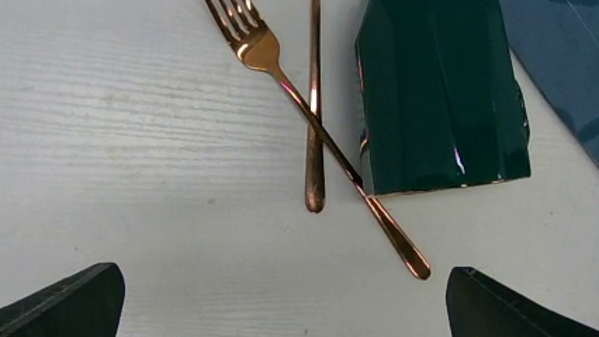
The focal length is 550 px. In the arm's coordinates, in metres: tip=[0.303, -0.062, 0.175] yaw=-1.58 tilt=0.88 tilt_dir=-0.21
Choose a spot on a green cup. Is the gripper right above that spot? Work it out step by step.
Green cup: at (438, 72)
Where the gripper would land: (227, 236)
Error right in the picture: about 0.087 m
Error up in the picture: about 0.079 m
Picture right, in the arm's axes = (cos(yaw), sin(yaw)) = (cos(-1.58), sin(-1.58)) = (-0.009, -1.000)
Picture up, in the arm's axes = (-sin(yaw), cos(yaw)) = (1.000, -0.009)
Move = error right * picture right + error up * picture up = 0.087 * (-0.009, -1.000) + 0.079 * (1.000, -0.009) = (0.078, -0.088) m
New position = tip + move = (0.303, -0.062) + (0.078, -0.088) = (0.381, -0.150) m
Distance to move = sqrt(0.078^2 + (-0.088)^2) = 0.118 m
Lined up (within 0.02 m)? 0.118 >= 0.02, so no
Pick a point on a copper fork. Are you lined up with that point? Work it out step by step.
Copper fork: at (248, 30)
Where the gripper would land: (227, 236)
Error right in the picture: about 0.009 m
Error up in the picture: about 0.112 m
Picture right, in the arm's axes = (cos(yaw), sin(yaw)) = (cos(-1.58), sin(-1.58)) = (-0.009, -1.000)
Picture up, in the arm's axes = (-sin(yaw), cos(yaw)) = (1.000, -0.009)
Move = error right * picture right + error up * picture up = 0.009 * (-0.009, -1.000) + 0.112 * (1.000, -0.009) = (0.112, -0.010) m
New position = tip + move = (0.303, -0.062) + (0.112, -0.010) = (0.415, -0.072) m
Distance to move = sqrt(0.112^2 + (-0.010)^2) = 0.112 m
Lined up (within 0.02 m)? 0.112 >= 0.02, so no
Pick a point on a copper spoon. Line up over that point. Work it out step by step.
Copper spoon: at (314, 37)
Where the gripper would land: (227, 236)
Error right in the picture: about 0.046 m
Error up in the picture: about 0.111 m
Picture right, in the arm's axes = (cos(yaw), sin(yaw)) = (cos(-1.58), sin(-1.58)) = (-0.009, -1.000)
Picture up, in the arm's axes = (-sin(yaw), cos(yaw)) = (1.000, -0.009)
Move = error right * picture right + error up * picture up = 0.046 * (-0.009, -1.000) + 0.111 * (1.000, -0.009) = (0.111, -0.047) m
New position = tip + move = (0.303, -0.062) + (0.111, -0.047) = (0.414, -0.109) m
Distance to move = sqrt(0.111^2 + (-0.047)^2) = 0.121 m
Lined up before the move (within 0.02 m)? 0.121 >= 0.02, so no
